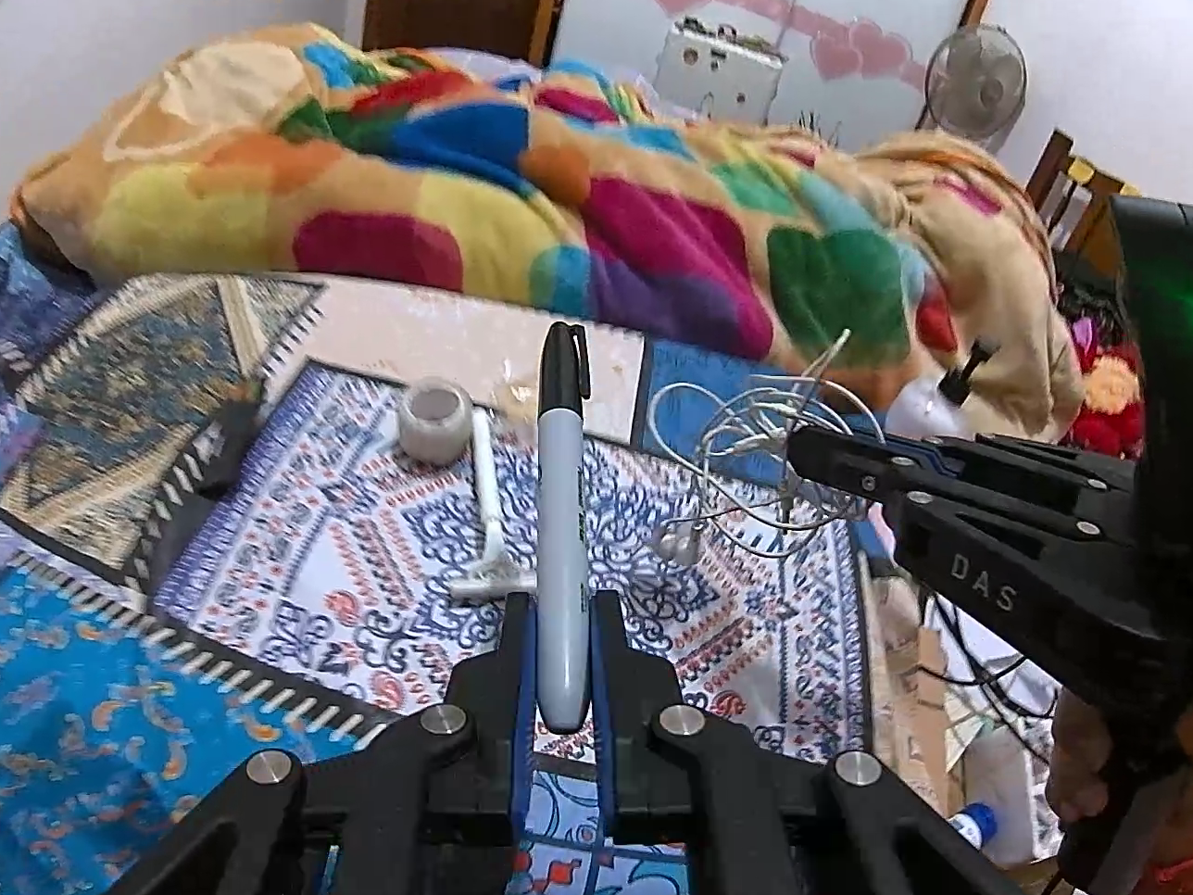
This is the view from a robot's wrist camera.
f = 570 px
Query: If someone wrongly assumed the fan at (983, 88) and the tape roll at (437, 407) were equally far from the camera, would they overestimate or underestimate how big the fan at (983, 88) is compared with the tape roll at (437, 407)?
Result: underestimate
Query: If two balls were rolled at equal speed straight from the camera, one to the fan at (983, 88) and one to the tape roll at (437, 407), which object would be hit first, the fan at (983, 88) or the tape roll at (437, 407)?
Result: the tape roll
Query: If the arm on the image's right takes whichever of the two is further right, which does it take, the fan at (983, 88) or the tape roll at (437, 407)?
Result: the fan
Query: With the camera looking straight north, which compass direction, east or west, leads from the tape roll at (437, 407) toward the fan at (983, 88)?
Result: east
